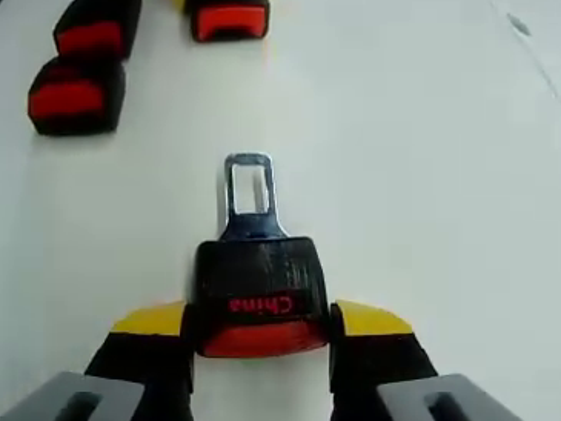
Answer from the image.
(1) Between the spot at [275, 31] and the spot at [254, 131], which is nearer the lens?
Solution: The spot at [254, 131].
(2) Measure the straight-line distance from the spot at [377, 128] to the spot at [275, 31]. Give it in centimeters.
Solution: Approximately 10.7 centimetres.
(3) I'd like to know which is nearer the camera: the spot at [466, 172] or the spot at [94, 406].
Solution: The spot at [94, 406].
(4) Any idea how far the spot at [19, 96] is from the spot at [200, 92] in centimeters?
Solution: Approximately 13.0 centimetres.
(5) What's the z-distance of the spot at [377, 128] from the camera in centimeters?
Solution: Approximately 19.7 centimetres.
